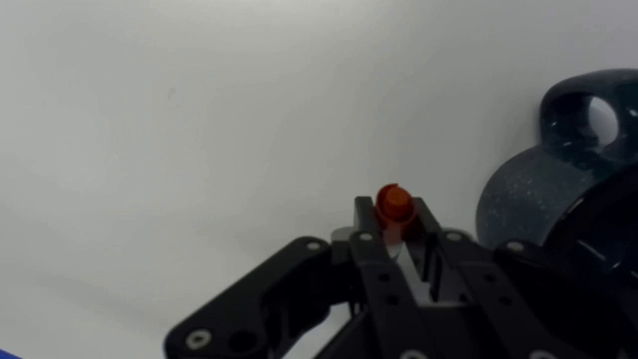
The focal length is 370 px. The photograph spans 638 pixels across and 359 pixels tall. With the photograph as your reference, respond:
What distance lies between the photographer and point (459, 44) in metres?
0.212

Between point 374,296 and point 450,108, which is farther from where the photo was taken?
point 450,108

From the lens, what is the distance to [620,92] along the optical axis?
0.146 m

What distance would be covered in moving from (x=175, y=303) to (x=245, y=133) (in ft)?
0.437

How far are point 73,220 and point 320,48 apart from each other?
206 mm

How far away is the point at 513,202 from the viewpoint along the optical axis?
176 millimetres

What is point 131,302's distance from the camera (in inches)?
10.38

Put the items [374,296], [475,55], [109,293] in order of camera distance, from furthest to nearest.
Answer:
[109,293] > [475,55] > [374,296]

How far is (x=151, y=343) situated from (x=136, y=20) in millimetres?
223

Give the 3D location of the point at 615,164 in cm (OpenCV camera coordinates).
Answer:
(11.2, -0.6, 13.9)

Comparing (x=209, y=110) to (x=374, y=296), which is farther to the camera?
(x=209, y=110)

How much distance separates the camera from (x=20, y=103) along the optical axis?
9.55 inches

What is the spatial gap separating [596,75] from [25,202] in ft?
1.142

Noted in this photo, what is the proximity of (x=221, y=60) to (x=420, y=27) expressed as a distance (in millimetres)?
121

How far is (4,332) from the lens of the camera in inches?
10.93

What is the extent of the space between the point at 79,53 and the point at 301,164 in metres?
0.158

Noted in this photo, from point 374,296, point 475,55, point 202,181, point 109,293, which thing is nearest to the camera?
point 374,296

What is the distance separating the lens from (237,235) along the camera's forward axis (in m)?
0.247

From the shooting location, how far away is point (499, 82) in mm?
214

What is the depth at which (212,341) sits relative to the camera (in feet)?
0.269

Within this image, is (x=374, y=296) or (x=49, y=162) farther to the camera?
(x=49, y=162)

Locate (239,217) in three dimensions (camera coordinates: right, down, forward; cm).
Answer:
(-5.4, 2.4, 24.5)

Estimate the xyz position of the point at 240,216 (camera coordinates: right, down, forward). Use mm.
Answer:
(-54, 24, 245)
